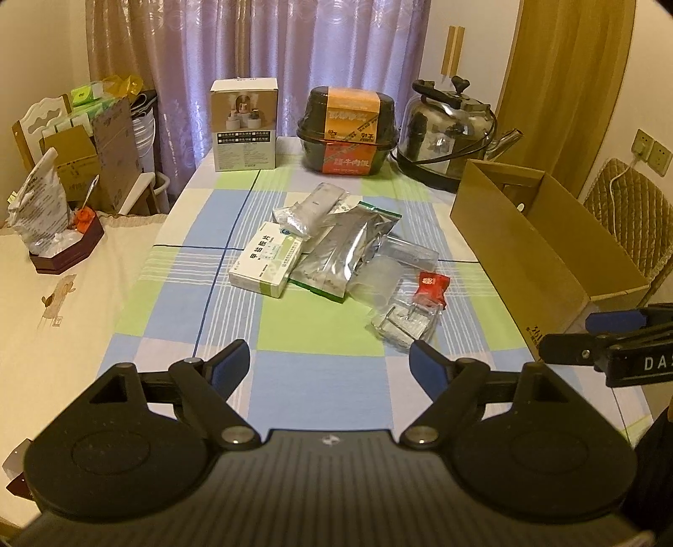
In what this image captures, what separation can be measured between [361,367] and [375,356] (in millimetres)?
23

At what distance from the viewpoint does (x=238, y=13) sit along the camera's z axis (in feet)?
3.419

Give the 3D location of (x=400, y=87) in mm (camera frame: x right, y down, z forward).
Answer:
(355, -928, 1387)

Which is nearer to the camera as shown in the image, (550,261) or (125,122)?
(550,261)

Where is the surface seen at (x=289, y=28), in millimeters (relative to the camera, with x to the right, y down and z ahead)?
(-196, -1134, 1153)

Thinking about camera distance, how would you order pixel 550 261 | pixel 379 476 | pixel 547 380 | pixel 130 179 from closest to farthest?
pixel 379 476 < pixel 547 380 < pixel 550 261 < pixel 130 179

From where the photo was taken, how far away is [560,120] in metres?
0.702

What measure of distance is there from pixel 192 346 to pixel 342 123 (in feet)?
1.507

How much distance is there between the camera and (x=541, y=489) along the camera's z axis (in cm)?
3.6

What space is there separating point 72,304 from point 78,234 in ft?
0.824

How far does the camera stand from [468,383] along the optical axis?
3.22 inches

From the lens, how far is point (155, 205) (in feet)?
4.373

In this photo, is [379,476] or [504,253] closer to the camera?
[379,476]

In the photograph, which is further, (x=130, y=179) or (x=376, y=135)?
(x=130, y=179)

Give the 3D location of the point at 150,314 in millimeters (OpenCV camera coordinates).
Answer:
(-229, 58, 349)

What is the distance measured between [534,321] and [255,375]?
35.5cm

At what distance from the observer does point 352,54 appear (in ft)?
4.162

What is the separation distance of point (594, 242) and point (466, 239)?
0.823 feet

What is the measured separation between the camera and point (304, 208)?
1.515 ft

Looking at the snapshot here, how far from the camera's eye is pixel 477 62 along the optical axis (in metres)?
0.773

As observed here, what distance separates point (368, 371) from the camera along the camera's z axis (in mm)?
329

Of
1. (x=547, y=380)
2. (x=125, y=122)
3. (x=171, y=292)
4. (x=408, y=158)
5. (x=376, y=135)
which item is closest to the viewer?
(x=547, y=380)

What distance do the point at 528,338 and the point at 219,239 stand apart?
18.79 inches
